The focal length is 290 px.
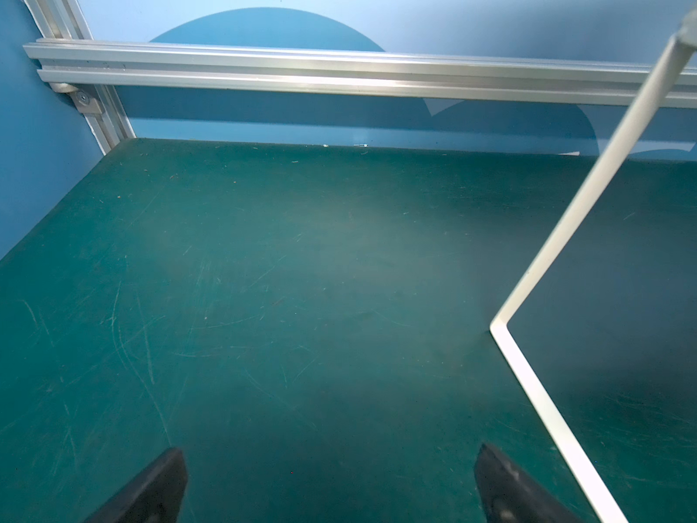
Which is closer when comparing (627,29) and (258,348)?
(258,348)

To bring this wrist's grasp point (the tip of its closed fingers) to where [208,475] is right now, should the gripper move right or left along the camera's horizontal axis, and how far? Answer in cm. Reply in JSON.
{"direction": "left", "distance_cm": 6.3}

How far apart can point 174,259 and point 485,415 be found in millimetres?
244

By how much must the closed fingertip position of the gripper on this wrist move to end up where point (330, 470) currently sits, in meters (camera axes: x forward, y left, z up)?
(0.049, 0.003, -0.042)

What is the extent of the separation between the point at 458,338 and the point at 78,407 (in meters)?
0.234

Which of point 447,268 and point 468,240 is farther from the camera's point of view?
point 468,240

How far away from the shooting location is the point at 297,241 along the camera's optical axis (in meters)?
0.254

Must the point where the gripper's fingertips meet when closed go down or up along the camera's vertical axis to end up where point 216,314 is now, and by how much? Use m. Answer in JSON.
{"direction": "up", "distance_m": 0.021}

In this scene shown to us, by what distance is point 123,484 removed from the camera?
129mm

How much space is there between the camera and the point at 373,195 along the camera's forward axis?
308mm

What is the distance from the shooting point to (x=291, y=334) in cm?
19.2

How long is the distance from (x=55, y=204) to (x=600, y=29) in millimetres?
603

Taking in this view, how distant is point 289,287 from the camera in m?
0.219

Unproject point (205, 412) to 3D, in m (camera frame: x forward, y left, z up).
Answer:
(0.154, 0.080, -0.079)

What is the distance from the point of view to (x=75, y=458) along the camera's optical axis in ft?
0.442

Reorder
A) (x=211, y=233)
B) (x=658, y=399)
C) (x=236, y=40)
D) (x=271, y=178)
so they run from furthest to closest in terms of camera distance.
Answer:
1. (x=236, y=40)
2. (x=271, y=178)
3. (x=211, y=233)
4. (x=658, y=399)

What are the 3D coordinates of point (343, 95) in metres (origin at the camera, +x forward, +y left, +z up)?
(0.351, 0.008, 0.179)

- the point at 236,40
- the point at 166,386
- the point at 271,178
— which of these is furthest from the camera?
the point at 236,40

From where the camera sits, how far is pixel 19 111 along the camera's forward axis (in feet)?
0.911

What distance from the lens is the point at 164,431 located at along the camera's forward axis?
5.75 inches

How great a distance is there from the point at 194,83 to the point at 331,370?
0.314 meters

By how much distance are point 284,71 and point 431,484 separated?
0.350 meters

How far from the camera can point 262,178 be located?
31.4cm

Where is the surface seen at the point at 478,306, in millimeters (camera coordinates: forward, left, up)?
(220, -95, -32)

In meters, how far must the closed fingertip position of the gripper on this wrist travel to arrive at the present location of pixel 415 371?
0.102

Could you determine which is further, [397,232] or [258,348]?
[397,232]

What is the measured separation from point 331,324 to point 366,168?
0.660 ft
